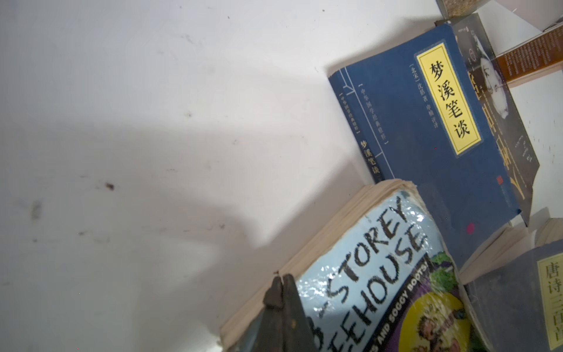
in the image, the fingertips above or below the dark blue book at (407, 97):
Below.
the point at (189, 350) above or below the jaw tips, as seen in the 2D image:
Below.
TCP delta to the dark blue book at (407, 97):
10.7 cm to the right / 6.7 cm up / 11.2 cm forward.
